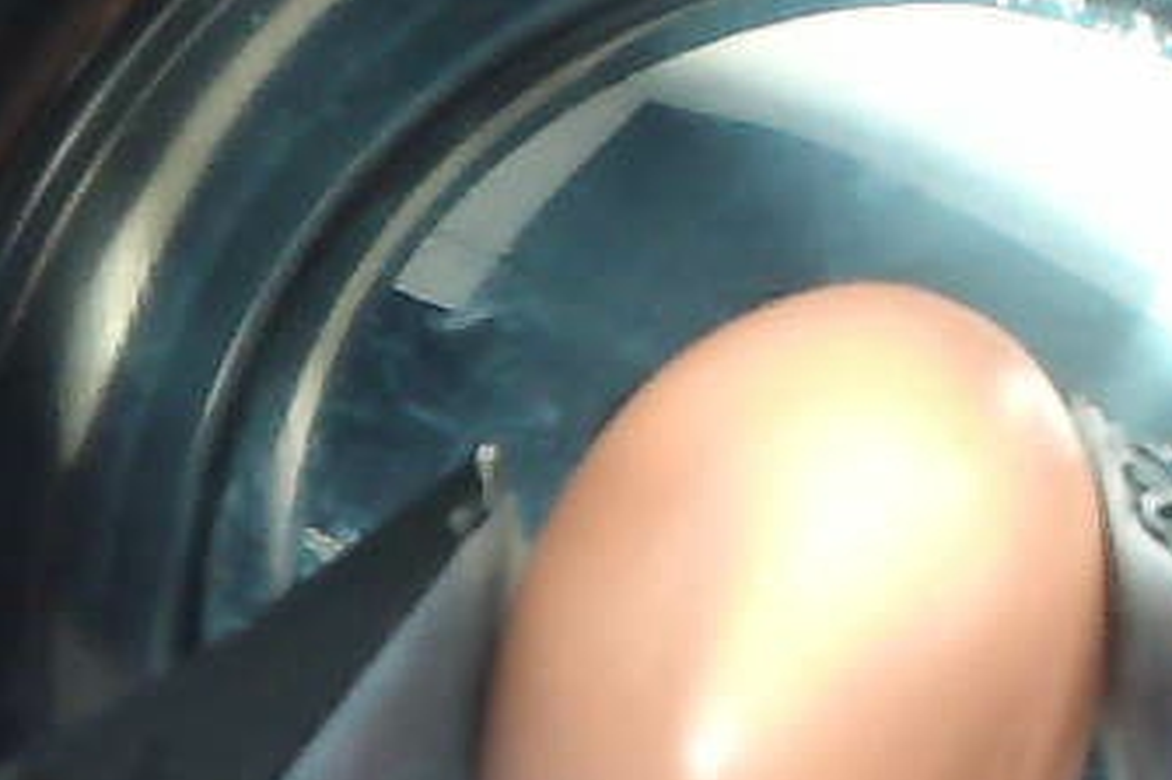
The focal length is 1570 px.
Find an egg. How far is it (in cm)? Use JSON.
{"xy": [799, 662], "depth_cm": 9.5}
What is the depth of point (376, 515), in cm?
11.4
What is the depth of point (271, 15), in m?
0.154
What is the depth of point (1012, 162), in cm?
17.5
